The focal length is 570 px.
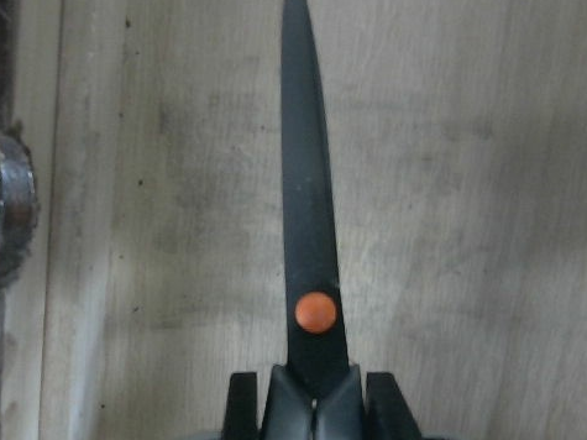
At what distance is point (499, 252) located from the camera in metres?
0.21

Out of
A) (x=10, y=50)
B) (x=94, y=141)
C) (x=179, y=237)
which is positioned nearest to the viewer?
(x=10, y=50)

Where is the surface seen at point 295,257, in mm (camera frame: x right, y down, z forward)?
(1, 9, 138)

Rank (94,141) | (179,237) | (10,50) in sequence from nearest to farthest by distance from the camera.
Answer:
(10,50), (94,141), (179,237)

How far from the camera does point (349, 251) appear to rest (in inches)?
8.14

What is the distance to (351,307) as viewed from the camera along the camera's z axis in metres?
0.21

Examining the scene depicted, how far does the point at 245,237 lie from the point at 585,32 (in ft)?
0.46

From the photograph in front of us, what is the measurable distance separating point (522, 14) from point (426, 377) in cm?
13.4

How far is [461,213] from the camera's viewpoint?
0.21 meters

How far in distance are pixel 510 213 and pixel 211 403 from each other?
0.424 feet

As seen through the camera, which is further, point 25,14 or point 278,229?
point 278,229

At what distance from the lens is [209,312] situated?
0.21m

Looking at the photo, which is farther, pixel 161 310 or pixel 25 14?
pixel 161 310

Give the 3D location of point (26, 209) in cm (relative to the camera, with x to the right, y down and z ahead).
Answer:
(-7.3, -0.3, 15.4)

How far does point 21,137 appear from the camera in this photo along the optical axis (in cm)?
14.4

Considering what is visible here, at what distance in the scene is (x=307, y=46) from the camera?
14.5 cm

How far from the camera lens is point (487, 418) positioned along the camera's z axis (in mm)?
215

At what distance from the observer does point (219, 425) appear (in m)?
0.21

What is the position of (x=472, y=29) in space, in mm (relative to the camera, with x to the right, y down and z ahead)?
(62, -67, 205)

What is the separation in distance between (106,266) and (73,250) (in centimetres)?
3.0

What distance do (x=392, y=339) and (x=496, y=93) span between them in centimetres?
9.5

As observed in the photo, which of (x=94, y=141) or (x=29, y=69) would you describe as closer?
(x=29, y=69)

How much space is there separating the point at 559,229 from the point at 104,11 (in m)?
0.17
